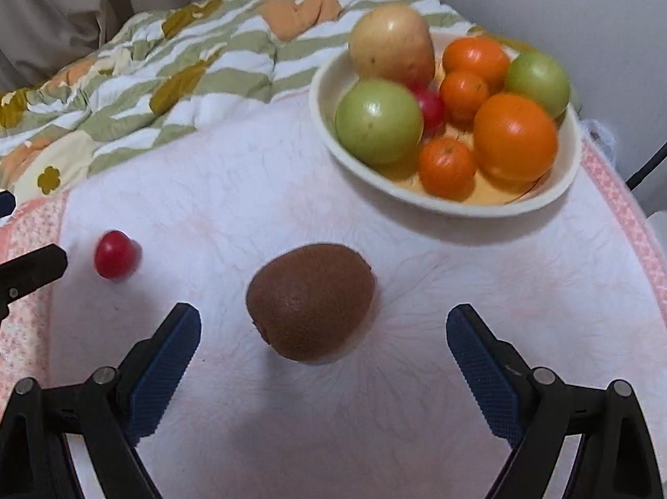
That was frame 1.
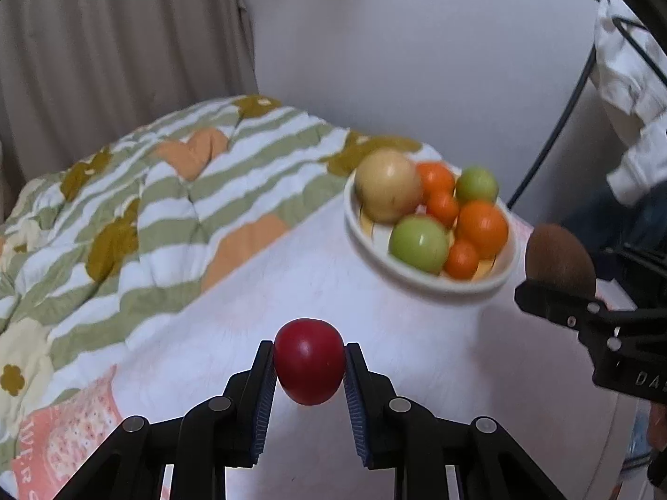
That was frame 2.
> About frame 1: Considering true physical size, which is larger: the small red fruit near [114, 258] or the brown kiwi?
The brown kiwi
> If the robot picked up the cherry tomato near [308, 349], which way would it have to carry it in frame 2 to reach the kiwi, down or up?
Up
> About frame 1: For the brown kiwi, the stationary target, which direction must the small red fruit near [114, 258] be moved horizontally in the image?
Right
